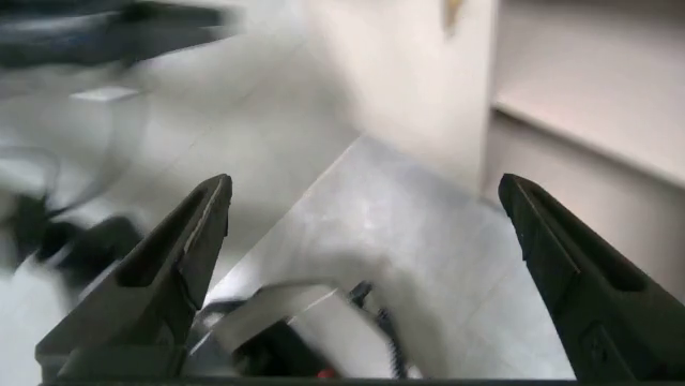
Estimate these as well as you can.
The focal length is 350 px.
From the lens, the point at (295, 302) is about 0.667 metres away.
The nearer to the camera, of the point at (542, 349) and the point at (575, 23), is the point at (575, 23).
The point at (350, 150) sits 1.046 metres from the camera.
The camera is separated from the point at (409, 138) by 0.785 metres.
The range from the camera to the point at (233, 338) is 0.664 metres.
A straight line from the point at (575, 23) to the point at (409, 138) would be 0.355 metres long.
